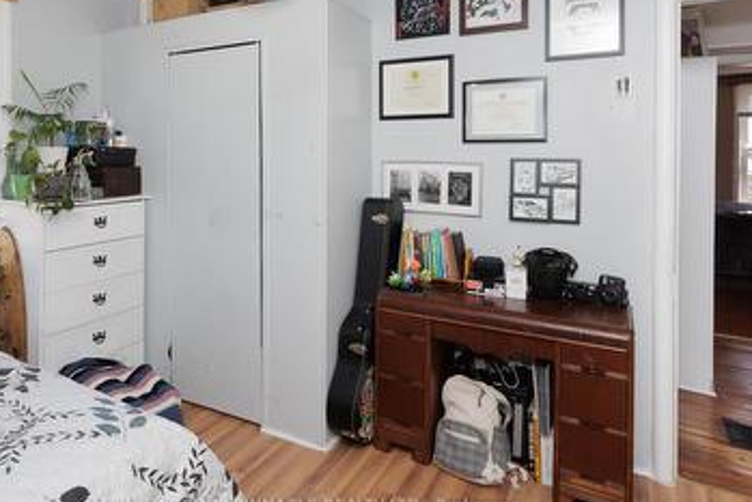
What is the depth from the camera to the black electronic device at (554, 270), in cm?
234.2
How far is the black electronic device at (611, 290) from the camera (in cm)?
227.0
